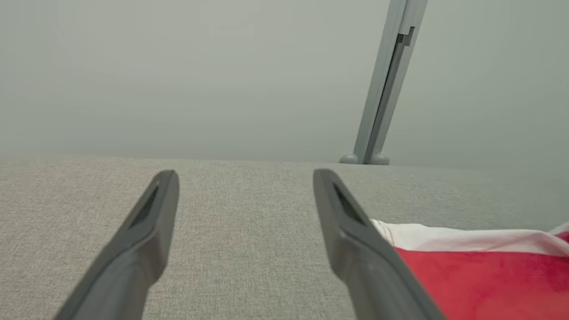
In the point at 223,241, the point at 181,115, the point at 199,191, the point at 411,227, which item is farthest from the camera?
the point at 181,115

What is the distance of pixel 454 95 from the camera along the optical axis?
721 millimetres

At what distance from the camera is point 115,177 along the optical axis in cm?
34.0

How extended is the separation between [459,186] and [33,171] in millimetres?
477

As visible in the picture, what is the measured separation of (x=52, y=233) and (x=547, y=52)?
0.869 metres

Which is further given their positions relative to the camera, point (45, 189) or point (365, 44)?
point (365, 44)

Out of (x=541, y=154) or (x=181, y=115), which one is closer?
(x=181, y=115)

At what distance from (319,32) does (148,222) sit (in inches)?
23.44

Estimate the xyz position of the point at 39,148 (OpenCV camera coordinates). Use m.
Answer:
(-0.497, -0.024, 0.640)

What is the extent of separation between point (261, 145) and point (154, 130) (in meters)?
0.219

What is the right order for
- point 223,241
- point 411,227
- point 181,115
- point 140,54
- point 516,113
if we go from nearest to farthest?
point 223,241
point 411,227
point 140,54
point 181,115
point 516,113

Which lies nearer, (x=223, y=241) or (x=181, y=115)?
(x=223, y=241)

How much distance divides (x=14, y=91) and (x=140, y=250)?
0.708m

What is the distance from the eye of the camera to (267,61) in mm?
626

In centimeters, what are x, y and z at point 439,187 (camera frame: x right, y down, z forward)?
(17.3, 3.1, 39.8)

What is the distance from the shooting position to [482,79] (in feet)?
2.328

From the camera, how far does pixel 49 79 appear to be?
58.2cm

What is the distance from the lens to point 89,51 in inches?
22.47

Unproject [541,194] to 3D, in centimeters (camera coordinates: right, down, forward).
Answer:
(29.7, 4.0, 41.3)

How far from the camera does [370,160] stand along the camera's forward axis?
0.775 meters

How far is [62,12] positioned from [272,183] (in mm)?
485

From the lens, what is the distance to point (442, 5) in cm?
62.9

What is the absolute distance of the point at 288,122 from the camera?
69.4 cm
